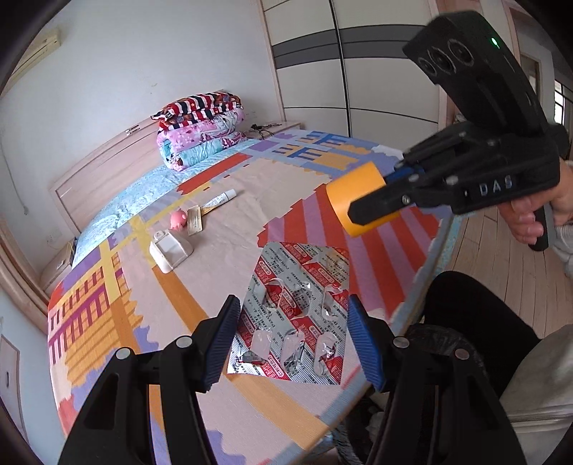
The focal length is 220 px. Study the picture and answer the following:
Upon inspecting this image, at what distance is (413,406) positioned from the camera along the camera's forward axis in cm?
4.3

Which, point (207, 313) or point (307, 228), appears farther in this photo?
point (307, 228)

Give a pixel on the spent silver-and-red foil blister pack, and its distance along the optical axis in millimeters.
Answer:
[301,311], 113 millimeters

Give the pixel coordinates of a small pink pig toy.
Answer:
(178, 218)

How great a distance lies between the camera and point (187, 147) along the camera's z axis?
1.30m

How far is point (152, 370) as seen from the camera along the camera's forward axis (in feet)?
0.19

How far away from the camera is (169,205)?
0.38 meters

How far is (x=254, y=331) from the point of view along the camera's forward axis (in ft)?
0.36

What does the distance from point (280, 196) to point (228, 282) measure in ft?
0.54

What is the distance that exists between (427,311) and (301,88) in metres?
2.23

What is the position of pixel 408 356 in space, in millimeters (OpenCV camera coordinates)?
(42, 41, 64)

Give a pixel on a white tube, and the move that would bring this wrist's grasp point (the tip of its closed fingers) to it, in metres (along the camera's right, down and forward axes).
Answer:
(220, 199), offset (-0.114, -0.108, 0.203)

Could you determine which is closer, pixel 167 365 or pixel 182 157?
pixel 167 365

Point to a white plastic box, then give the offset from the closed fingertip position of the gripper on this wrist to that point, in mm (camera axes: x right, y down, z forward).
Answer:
[171,250], offset (-154, -27, 119)

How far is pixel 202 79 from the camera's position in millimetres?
1423

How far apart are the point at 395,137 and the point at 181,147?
1.66 meters

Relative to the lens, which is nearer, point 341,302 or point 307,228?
point 341,302

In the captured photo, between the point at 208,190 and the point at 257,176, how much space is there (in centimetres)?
9.8

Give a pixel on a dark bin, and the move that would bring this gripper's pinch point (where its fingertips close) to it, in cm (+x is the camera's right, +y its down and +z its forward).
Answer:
[441,343], offset (22.1, 11.3, 11.7)

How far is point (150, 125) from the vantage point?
4.336 ft

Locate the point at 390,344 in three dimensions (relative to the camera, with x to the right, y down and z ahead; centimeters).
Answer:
(3.8, 3.9, 7.3)

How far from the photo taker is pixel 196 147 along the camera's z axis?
1.34 meters
